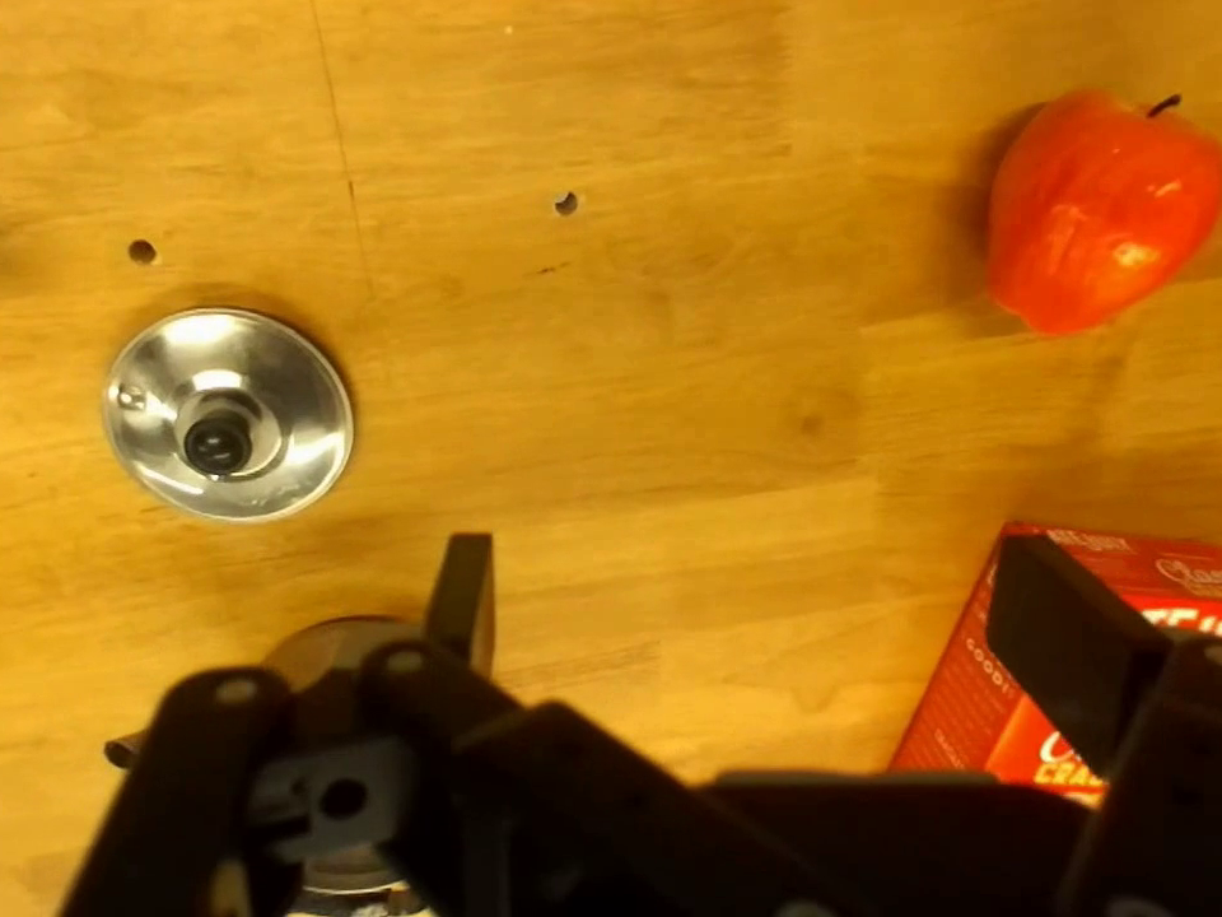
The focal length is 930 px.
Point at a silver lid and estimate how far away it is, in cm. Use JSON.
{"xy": [224, 392], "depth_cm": 36.2}
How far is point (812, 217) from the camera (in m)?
0.375
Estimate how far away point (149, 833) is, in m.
0.085
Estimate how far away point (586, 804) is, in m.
0.083
